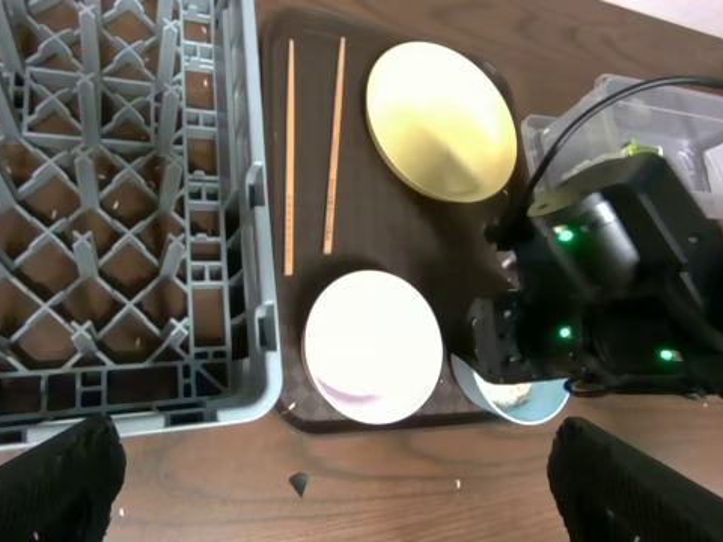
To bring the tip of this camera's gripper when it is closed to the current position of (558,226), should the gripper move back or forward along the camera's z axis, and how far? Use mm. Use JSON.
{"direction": "forward", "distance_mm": 163}

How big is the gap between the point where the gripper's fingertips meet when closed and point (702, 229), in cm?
23.5

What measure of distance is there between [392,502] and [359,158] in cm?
31.3

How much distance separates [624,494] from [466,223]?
457 mm

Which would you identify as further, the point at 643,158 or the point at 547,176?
the point at 547,176

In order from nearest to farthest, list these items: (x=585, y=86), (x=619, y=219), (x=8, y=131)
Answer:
(x=619, y=219), (x=8, y=131), (x=585, y=86)

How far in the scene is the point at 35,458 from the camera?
0.233ft

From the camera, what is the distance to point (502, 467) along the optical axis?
46.5 centimetres

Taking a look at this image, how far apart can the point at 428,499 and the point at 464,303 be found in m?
0.184

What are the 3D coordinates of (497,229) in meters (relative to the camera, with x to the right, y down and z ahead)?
(0.104, -0.032, 0.384)

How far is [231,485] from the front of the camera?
0.358m

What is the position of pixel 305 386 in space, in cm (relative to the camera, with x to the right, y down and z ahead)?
(-4.7, 9.5, 40.2)

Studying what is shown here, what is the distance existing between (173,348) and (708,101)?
0.667 m

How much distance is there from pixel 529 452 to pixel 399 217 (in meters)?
0.260

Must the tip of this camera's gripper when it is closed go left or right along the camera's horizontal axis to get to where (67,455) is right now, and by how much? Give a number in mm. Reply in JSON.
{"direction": "left", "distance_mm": 41}

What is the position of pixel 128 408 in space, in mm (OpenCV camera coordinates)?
(-162, 96, 329)

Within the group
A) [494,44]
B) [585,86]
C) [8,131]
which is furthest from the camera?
[585,86]

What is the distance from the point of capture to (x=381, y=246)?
0.468 metres

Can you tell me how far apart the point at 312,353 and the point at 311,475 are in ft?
0.316

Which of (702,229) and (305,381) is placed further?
(305,381)

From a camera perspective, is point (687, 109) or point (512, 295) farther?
point (687, 109)

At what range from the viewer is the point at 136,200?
37.1 cm

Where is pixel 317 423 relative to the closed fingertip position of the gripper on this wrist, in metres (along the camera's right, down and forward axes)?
(-0.030, 0.091, 0.304)

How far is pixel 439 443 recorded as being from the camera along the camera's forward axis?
1.453ft

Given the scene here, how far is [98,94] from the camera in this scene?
1.125 ft

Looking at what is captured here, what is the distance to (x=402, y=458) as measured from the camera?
0.424 meters

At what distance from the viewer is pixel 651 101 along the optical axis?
0.583 metres
